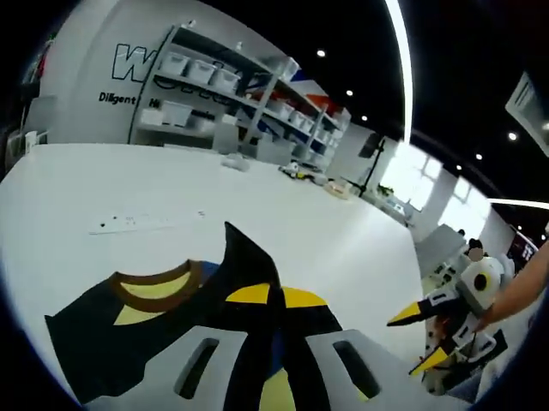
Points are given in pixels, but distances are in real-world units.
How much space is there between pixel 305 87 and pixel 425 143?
4.015 meters

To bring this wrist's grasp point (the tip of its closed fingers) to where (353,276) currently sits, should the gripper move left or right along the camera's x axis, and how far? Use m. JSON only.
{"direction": "right", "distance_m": 0.190}

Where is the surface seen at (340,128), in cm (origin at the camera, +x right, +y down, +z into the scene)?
(172.9, -212.0, 447.6)

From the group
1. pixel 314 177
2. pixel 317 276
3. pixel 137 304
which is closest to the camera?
pixel 137 304

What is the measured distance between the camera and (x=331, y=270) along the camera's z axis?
391 mm

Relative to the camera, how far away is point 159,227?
0.935 feet

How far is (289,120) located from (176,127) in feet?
6.409

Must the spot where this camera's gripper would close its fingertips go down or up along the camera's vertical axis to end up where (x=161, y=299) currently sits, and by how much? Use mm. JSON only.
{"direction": "down", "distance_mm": 66}

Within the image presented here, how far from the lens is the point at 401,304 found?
1.110 ft

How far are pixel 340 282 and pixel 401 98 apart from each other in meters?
4.257

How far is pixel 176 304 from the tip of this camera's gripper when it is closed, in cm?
15.0

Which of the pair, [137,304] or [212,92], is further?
[212,92]

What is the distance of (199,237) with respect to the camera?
31.7 cm

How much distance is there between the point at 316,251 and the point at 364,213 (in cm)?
85.1

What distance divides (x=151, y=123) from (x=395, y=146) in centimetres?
588.4

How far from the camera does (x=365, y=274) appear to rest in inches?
16.67

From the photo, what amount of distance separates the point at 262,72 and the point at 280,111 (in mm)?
722

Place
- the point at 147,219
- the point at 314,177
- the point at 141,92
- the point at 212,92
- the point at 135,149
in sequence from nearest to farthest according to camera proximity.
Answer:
the point at 147,219
the point at 135,149
the point at 314,177
the point at 141,92
the point at 212,92

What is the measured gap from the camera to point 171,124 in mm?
1691

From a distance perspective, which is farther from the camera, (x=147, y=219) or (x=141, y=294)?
(x=147, y=219)

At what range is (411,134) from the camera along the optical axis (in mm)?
4226

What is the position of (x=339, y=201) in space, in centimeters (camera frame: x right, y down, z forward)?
(39.0, -2.2, 111.6)

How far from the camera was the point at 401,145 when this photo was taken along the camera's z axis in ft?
14.528

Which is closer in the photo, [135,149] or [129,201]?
[129,201]

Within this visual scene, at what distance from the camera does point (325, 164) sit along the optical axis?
4.757m

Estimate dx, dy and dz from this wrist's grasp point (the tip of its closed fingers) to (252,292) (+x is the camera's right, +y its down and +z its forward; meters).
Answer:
(-0.011, -0.002, -0.032)

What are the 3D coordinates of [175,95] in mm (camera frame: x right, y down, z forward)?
(-1360, -1456, 1808)
